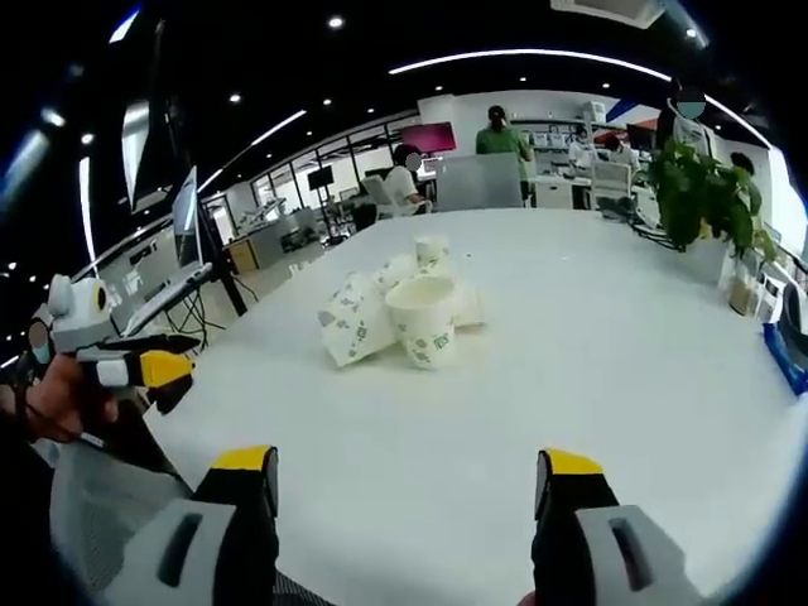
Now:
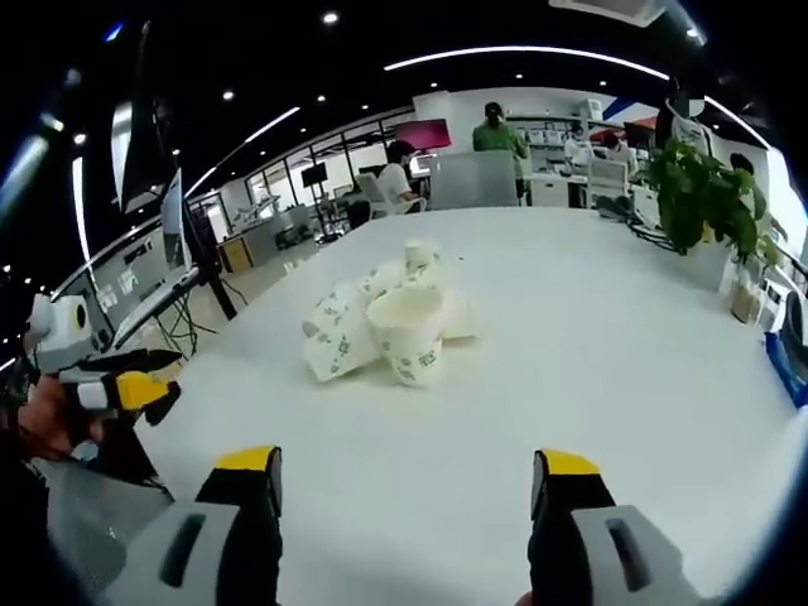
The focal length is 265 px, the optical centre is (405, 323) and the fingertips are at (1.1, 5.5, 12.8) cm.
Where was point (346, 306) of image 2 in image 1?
[362, 296]
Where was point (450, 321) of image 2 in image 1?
[461, 309]
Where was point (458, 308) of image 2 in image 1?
[469, 299]
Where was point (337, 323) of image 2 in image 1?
[355, 311]
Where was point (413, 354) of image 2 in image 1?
[428, 336]
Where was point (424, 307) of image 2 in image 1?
[439, 291]
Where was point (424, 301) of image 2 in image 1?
[439, 285]
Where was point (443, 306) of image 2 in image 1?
[455, 293]
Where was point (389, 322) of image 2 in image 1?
[406, 305]
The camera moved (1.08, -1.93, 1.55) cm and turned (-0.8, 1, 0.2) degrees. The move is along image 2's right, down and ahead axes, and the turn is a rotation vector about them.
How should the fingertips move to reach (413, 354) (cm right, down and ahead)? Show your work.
Match in image 1: (428, 336)
Lens distortion: small
Without the rotation = (428, 336) rotated by (0.8, -1, -0.2) degrees = (423, 332)
Shift in y = 332 - 354 = -22 px
Pixels from centre = 332 - 323 = 9 px
Depth = (focal length × move down - pixels from centre × move ahead) / shift = (265 × (-1.93) - 9 × 1.55) / (-22) = (-511.45 - 13.95) / (-22) = -525.4 / (-22) = 23.9 cm
Right of the camera = (x - centre x) × depth / focal length = (413 - 405) × 23.9 / 265 = 0.7 cm
Down from the camera = (y - centre y) × depth / focal length = (354 - 323) × 23.9 / 265 = 2.8 cm
Offset = (right, down, depth) - fingertips = (0.7, 2.8, 23.9) - (1.1, 5.5, 12.8) = (-0.4, -2.7, 11.1) cm
If I closed now, would that point be between the fingertips? no
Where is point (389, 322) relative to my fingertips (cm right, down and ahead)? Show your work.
Match in image 1: (406, 305)
Lens distortion: small
Without the rotation = (406, 305) rotated by (0.8, -1, -0.2) degrees = (401, 301)
Shift in y = 301 - 322 = -21 px
Pixels from centre = 301 - 323 = -22 px
Depth = (focal length × move down - pixels from centre × move ahead) / shift = (265 × (-1.93) - (-22) × 1.55) / (-21) = (-511.45 - (-34.1)) / (-21) = -477.35 / (-21) = 22.7 cm
Right of the camera = (x - centre x) × depth / focal length = (389 - 405) × 22.7 / 265 = -1.4 cm
Down from the camera = (y - centre y) × depth / focal length = (322 - 323) × 22.7 / 265 = -0.1 cm
Offset = (right, down, depth) - fingertips = (-1.4, -0.1, 22.7) - (1.1, 5.5, 12.8) = (-2.5, -5.6, 9.9) cm
If I closed now, would that point be between the fingertips? no
